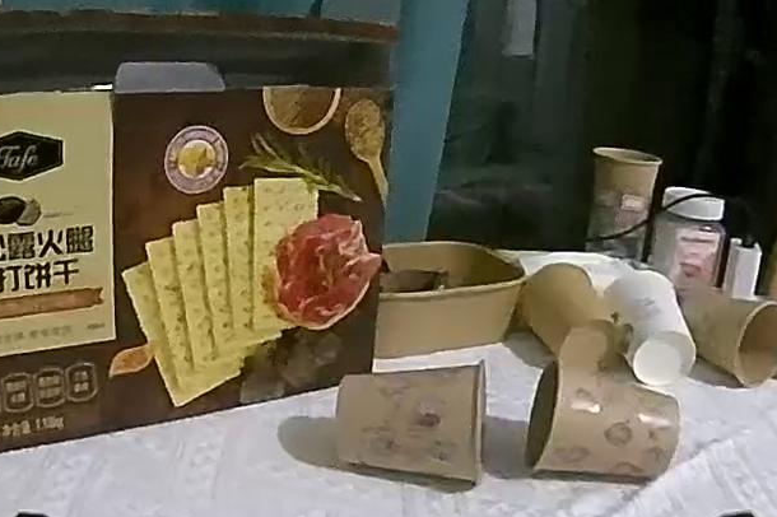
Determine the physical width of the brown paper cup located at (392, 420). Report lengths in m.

About 0.059 meters.

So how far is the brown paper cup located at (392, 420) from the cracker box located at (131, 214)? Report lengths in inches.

Straight line: 7.6 inches.

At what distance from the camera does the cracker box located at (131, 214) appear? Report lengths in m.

Somewhere near 0.439 meters.

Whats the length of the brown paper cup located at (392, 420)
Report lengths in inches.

3.3 inches, roughly.

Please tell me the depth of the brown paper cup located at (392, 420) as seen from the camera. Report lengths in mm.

Depth: 442 millimeters.

